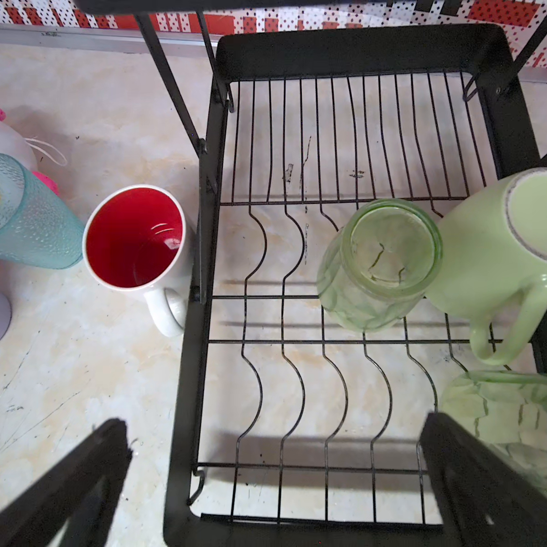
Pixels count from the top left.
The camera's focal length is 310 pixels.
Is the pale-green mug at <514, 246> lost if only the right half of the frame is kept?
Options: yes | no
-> no
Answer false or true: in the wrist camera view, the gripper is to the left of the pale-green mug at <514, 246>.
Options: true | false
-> true
